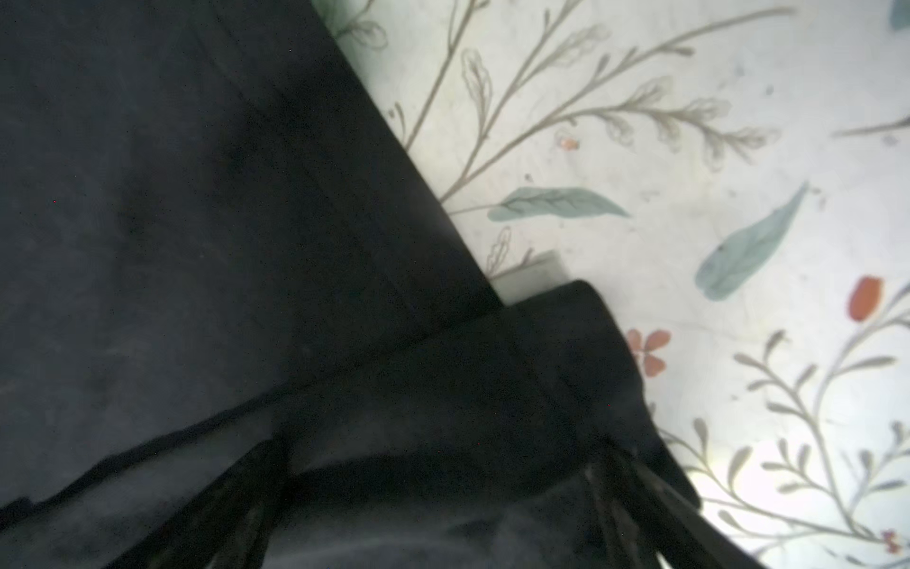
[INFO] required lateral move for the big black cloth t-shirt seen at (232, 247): left
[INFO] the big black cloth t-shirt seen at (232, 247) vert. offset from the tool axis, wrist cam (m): 0.055 up
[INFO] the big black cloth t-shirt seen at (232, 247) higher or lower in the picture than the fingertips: higher
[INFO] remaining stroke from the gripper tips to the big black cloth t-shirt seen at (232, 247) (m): 0.021
